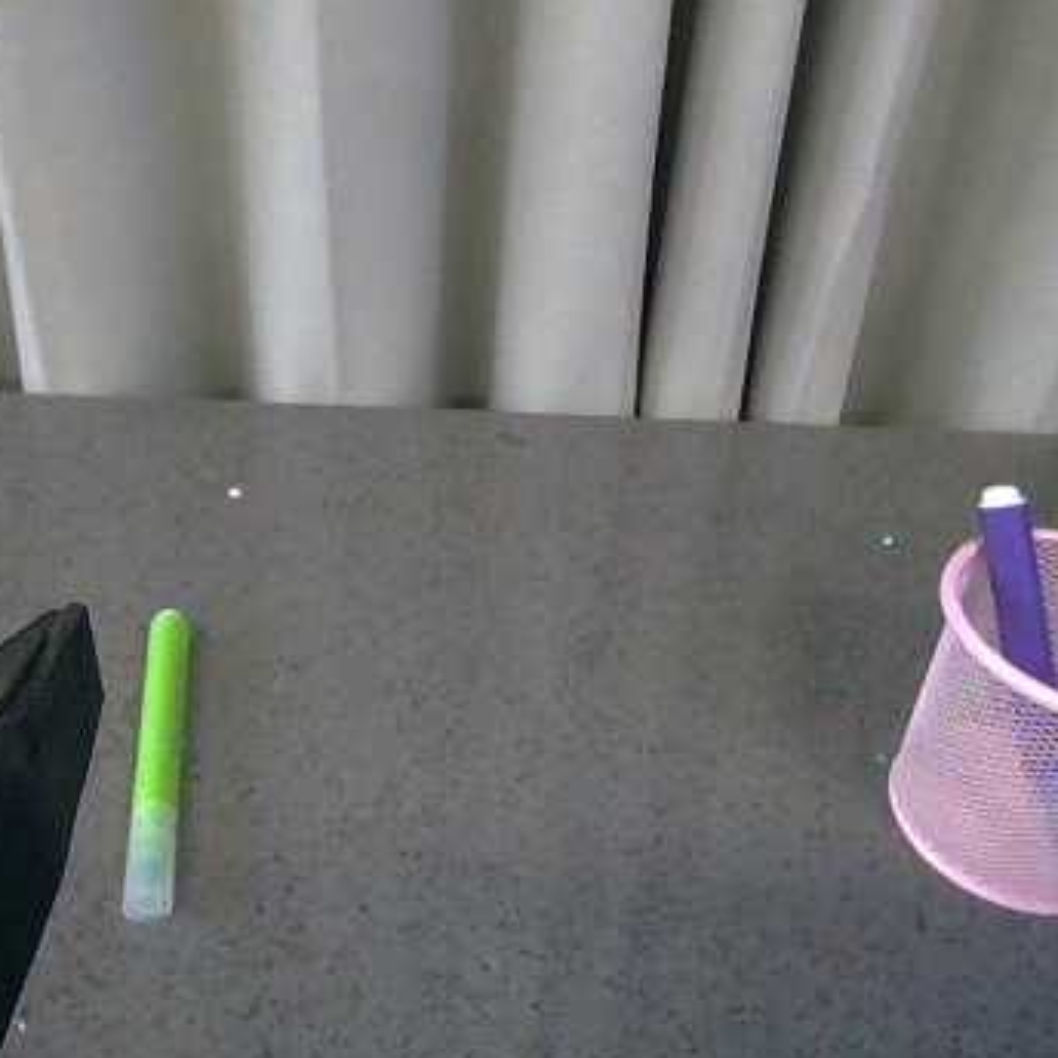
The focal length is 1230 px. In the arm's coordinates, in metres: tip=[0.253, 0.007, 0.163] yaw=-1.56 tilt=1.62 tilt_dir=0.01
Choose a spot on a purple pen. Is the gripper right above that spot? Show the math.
Purple pen: pixel (1001, 509)
Spot straight below the gripper: below the picture
Gap right in the picture ≈ 0.171 m
Gap up in the picture ≈ 0.260 m
Picture right, in the arm's axes = (cos(yaw), sin(yaw)) = (cos(-1.56), sin(-1.56)) = (0.011, -1.000)
Picture up, in the arm's axes = (-sin(yaw), cos(yaw)) = (1.000, 0.011)
Move = gap right · picture right + gap up · picture up = 0.171 · (0.011, -1.000) + 0.260 · (1.000, 0.011) = (0.262, -0.168) m
New position = tip + move = (0.253, 0.007) + (0.262, -0.168) = (0.515, -0.161) m
Length of the move = √(0.262² + (-0.168)²) = 0.311 m
Lined up (within 0.02 m)? 0.311 ≥ 0.02, so no
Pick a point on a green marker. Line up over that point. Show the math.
Green marker: pixel (158, 745)
Spot straight below the gripper: below the picture
Gap right in the picture ≈ -0.111 m
Gap up in the picture ≈ 0.251 m
Picture right, in the arm's axes = (cos(yaw), sin(yaw)) = (cos(-1.56), sin(-1.56)) = (0.011, -1.000)
Picture up, in the arm's axes = (-sin(yaw), cos(yaw)) = (1.000, 0.011)
Move = gap right · picture right + gap up · picture up = -0.111 · (0.011, -1.000) + 0.251 · (1.000, 0.011) = (0.250, 0.114) m
New position = tip + move = (0.253, 0.007) + (0.250, 0.114) = (0.503, 0.121) m
Length of the move = √(0.250² + 0.114²) = 0.275 m
Lined up before moving (within 0.02 m)? 0.275 ≥ 0.02, so no
